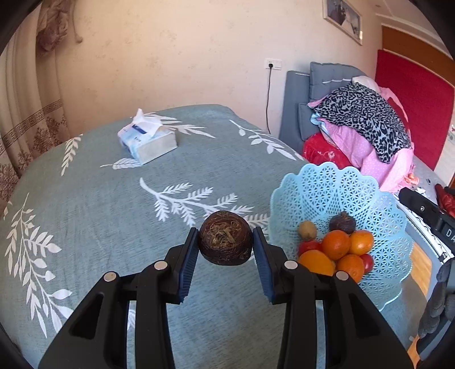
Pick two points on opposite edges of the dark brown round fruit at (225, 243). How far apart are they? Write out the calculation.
True span ≈ 3.9 cm
Opposite edges: (224, 265), (227, 210)
Span in pixels = √((227 - 224)² + (265 - 210)²) = 55 px
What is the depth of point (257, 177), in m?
0.300
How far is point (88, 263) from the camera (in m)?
0.165
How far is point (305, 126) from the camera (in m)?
1.317
